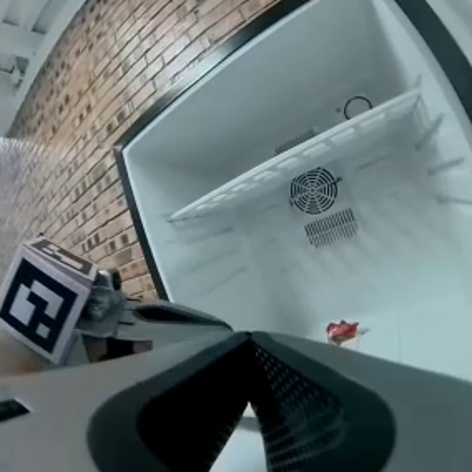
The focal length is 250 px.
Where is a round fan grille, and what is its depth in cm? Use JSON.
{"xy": [313, 193], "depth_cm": 40.9}
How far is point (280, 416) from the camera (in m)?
0.08
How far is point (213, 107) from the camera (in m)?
0.31
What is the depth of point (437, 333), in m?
0.28
